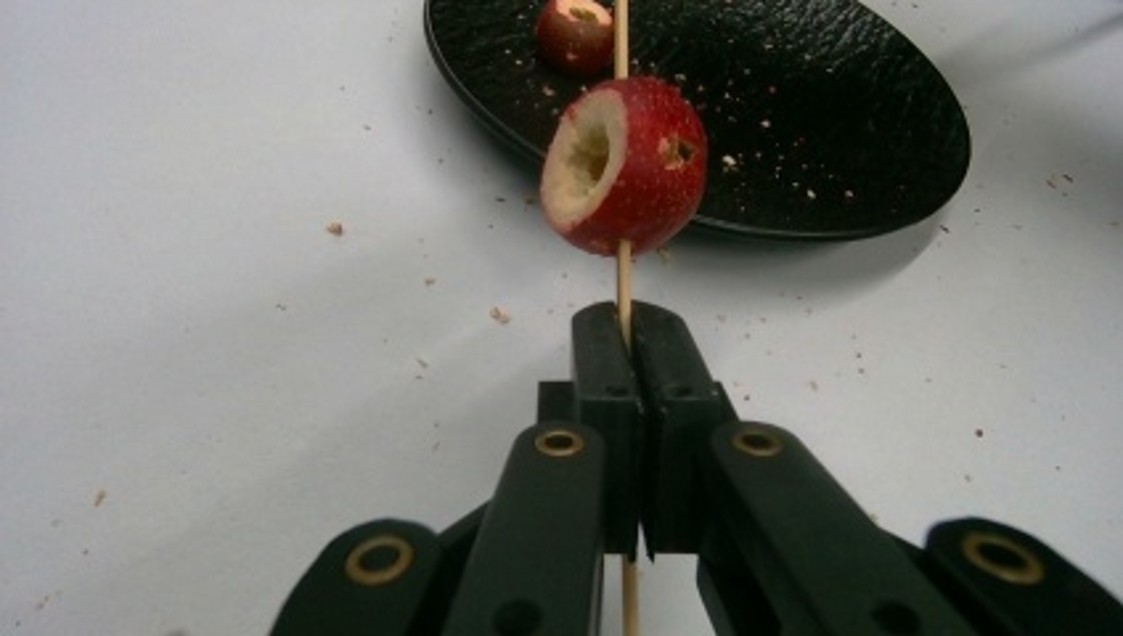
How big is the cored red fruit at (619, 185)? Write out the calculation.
Actual size ≈ 2.8 cm
Edge pixels: (593, 253), (661, 81)
Apparent size = sqrt((661 - 593)^2 + (253 - 81)^2) = 185 px
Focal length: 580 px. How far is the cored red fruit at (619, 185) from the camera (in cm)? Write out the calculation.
Distance = focal length * actual size / apparent size = 580 * 2.8 / 185 = 8.8 cm
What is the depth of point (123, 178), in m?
0.163
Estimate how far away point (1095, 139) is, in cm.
27.4
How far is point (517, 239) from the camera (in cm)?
17.3
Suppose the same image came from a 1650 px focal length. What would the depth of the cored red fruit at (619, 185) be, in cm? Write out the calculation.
Distance = focal length * actual size / apparent size = 1650 * 2.8 / 185 = 25.0 cm
